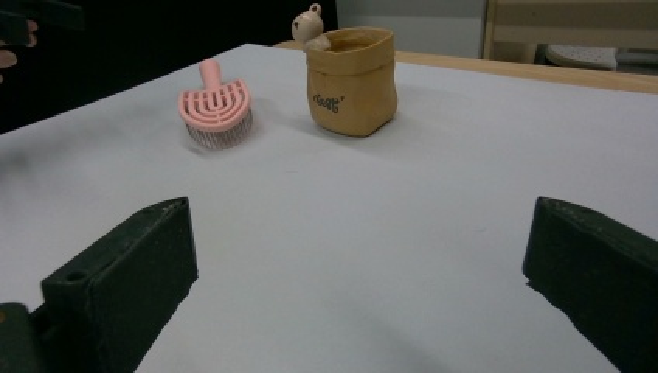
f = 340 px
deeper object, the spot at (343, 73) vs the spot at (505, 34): spot at (505, 34)
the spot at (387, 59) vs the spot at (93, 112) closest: spot at (387, 59)
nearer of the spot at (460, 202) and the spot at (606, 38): spot at (460, 202)
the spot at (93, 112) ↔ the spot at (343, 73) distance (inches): 16.7
